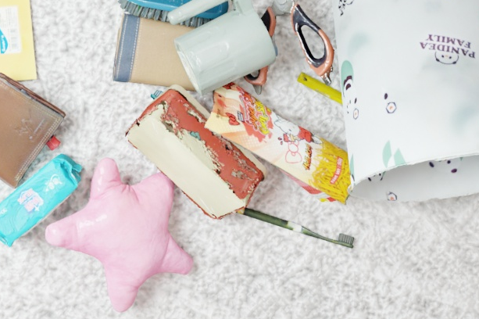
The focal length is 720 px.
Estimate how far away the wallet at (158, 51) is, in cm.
93.9
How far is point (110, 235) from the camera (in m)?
0.872
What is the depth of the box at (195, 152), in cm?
89.8
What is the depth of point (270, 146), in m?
0.876
